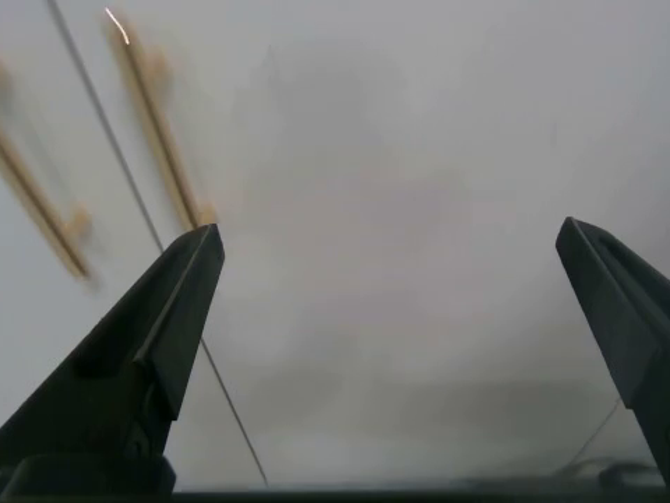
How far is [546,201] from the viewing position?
10.18 inches

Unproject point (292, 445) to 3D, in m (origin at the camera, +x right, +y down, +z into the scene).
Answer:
(-0.047, 0.216, 0.505)

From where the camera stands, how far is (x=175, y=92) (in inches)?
8.42

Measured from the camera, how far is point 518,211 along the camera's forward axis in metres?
0.263

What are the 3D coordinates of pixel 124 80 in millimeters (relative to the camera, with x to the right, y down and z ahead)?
(-95, -78, 210)

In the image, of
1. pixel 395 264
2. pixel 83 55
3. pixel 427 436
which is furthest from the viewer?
pixel 427 436

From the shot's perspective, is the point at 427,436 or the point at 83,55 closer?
the point at 83,55

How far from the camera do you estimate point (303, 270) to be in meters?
0.298

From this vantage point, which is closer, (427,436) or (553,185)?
(553,185)

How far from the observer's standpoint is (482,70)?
205mm

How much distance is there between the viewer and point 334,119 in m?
0.223

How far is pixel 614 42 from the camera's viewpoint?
7.68 inches

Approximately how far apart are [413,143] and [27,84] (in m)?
0.183

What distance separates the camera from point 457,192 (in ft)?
0.832

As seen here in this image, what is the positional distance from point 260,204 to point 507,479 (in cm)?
56.8

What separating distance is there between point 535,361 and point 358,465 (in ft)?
0.933

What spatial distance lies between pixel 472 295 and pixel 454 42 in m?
0.179

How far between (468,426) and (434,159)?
1.136ft

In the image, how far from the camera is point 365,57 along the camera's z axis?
201mm

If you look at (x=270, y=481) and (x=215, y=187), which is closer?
(x=215, y=187)

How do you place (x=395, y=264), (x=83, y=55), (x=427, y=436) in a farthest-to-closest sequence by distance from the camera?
(x=427, y=436) > (x=395, y=264) > (x=83, y=55)

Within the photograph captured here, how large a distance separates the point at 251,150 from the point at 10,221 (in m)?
0.153

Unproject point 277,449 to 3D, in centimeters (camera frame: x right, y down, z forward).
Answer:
(-6.5, 22.4, 51.4)
